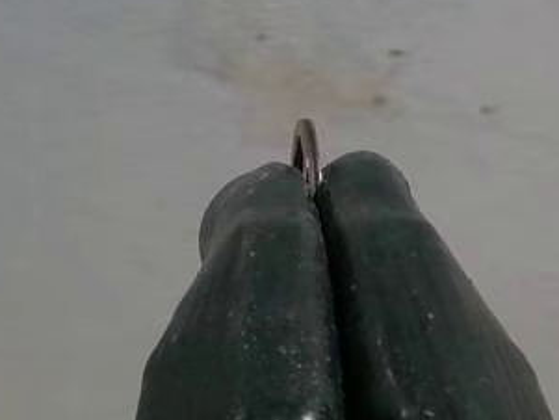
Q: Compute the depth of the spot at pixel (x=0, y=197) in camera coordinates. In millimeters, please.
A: 450 mm
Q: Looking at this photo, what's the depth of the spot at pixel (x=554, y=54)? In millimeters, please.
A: 377 mm
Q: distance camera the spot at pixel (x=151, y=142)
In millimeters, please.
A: 424 mm
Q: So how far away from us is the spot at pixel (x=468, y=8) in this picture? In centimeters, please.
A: 37.4 cm
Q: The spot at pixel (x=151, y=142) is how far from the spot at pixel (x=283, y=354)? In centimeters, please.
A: 37.4 cm
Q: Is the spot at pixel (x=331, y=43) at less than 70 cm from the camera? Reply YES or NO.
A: YES
